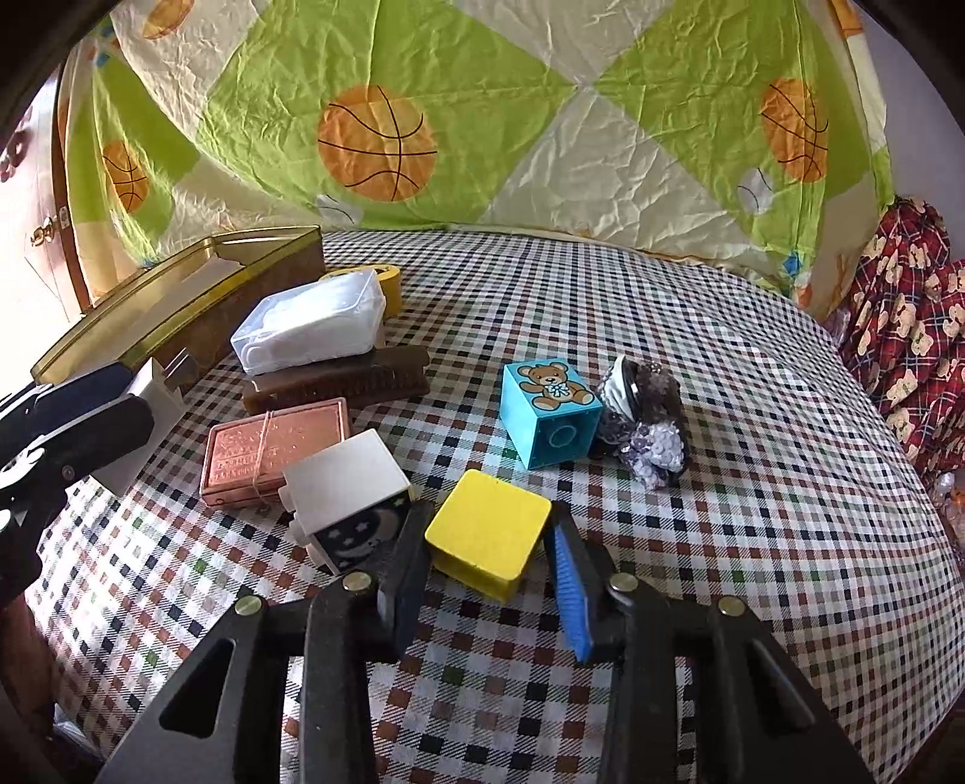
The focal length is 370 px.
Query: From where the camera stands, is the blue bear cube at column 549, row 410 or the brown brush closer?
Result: The blue bear cube
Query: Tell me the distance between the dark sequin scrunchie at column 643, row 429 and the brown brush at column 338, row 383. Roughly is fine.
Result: Approximately 14 centimetres
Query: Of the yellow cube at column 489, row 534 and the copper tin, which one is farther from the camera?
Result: The copper tin
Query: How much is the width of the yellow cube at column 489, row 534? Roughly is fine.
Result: Approximately 3 centimetres
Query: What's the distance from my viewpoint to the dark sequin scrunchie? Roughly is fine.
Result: Approximately 15 centimetres
